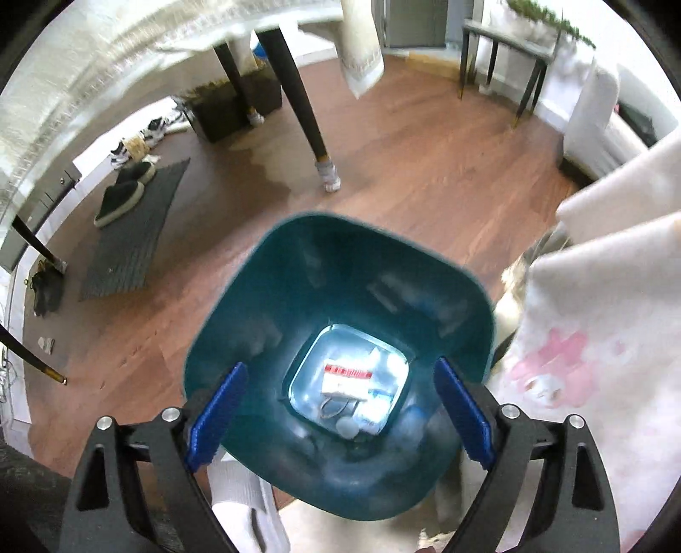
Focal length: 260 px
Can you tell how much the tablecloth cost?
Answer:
No, I can't tell its price.
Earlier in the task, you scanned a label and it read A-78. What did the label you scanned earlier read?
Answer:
The label read A-78.
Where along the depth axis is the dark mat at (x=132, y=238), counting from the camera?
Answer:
approximately 0.656 m
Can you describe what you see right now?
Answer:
I'm looking down into a dark teal bin with a few small items at the bottom, with a cloth-covered table, shoes and furniture around it in a room.
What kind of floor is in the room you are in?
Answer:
Brown wood-look floor
